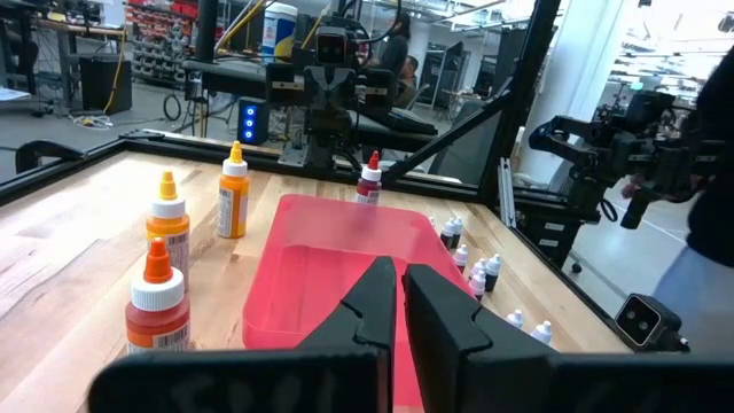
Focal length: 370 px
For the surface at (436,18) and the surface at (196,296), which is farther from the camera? The surface at (436,18).
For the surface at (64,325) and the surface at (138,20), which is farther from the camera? The surface at (138,20).
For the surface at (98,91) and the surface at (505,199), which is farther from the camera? The surface at (98,91).
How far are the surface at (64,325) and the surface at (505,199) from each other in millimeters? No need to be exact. Roughly 759 mm.
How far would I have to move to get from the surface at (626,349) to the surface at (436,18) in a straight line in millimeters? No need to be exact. Roughly 4105 mm.
